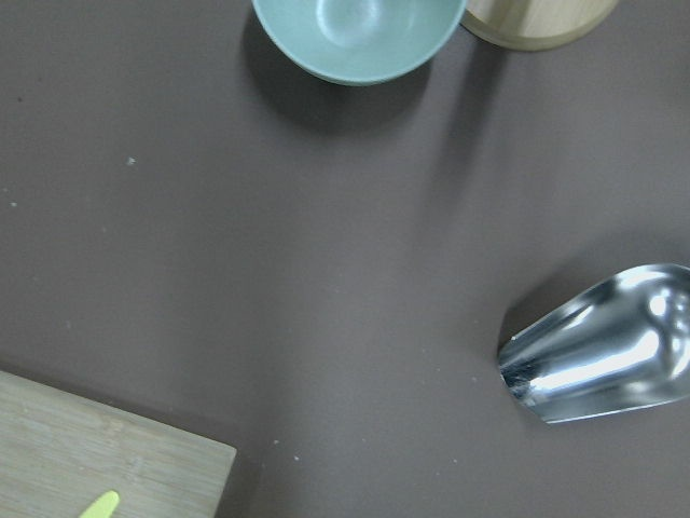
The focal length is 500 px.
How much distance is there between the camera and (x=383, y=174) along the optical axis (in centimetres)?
35.8

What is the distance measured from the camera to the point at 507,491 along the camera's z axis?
0.373 metres

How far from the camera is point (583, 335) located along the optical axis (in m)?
0.346

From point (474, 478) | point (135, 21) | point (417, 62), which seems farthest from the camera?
point (474, 478)

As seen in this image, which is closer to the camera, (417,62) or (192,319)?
(417,62)

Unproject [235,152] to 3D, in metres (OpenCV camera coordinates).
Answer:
(-0.079, -0.075, 0.355)

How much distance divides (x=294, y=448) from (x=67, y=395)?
6.53 inches

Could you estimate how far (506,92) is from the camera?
35.7cm

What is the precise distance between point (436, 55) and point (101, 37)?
0.236 m

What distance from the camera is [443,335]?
365 millimetres

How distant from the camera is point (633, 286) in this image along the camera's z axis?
1.105ft

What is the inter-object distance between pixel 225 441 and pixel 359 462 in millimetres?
100

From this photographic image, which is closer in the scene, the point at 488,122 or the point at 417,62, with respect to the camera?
the point at 417,62

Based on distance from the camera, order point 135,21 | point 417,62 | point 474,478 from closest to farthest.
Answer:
point 417,62, point 135,21, point 474,478

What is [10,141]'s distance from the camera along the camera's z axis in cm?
35.1

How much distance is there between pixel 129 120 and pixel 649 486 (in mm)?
468

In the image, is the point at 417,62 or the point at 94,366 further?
the point at 94,366

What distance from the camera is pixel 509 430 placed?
37.1 centimetres

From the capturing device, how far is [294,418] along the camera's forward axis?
0.366 m

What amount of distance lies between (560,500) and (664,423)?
9.7 cm

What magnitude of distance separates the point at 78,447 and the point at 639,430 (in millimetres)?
408

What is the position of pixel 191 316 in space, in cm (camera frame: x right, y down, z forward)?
(-11.2, 4.3, 36.0)

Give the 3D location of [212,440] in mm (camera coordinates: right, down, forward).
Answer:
(-97, 134, 364)
